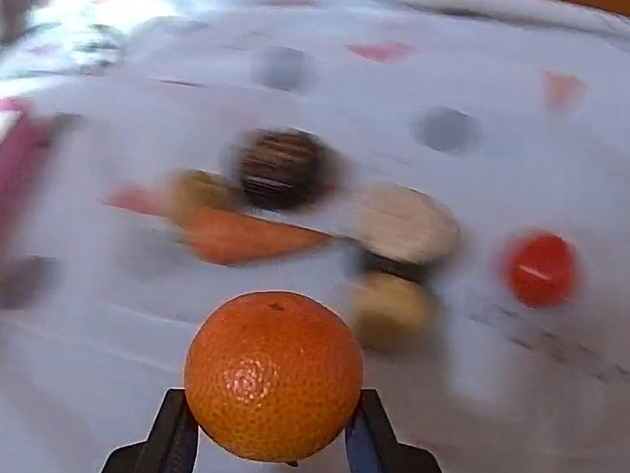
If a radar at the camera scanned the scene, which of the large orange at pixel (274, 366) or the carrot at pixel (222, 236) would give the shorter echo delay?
the large orange
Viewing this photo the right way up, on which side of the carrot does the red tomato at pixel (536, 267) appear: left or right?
right
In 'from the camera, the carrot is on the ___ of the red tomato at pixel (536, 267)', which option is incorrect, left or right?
right
